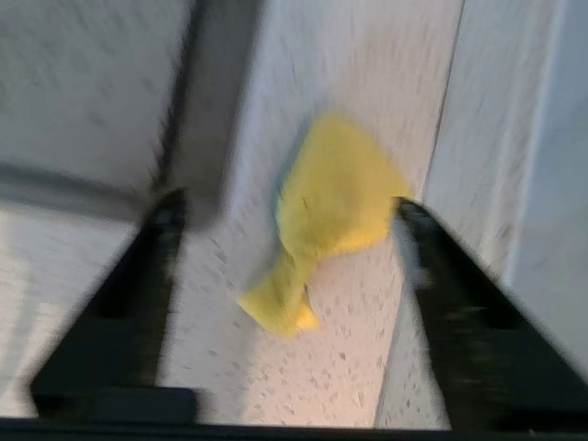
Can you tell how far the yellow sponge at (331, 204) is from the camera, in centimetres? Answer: Approx. 18.1 centimetres
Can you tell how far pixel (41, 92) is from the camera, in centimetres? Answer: Approx. 15.6 centimetres
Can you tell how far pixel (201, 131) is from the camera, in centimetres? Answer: Approx. 18.3 centimetres
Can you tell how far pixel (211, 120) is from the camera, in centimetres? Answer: Approx. 18.5 centimetres
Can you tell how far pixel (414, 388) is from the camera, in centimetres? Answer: Approx. 19.9 centimetres
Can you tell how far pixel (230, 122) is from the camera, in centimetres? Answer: Approx. 18.7 centimetres
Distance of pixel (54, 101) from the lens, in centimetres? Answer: Approx. 15.8 centimetres
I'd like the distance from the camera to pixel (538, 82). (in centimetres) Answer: Approx. 18.7 centimetres
